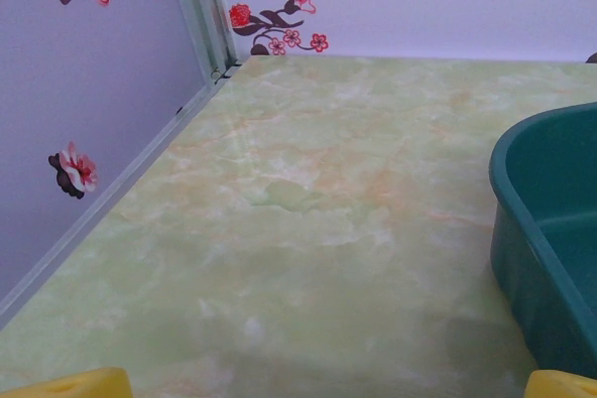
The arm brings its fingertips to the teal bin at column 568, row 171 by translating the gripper 11.6 cm right, 0.9 cm up and 11.7 cm forward.
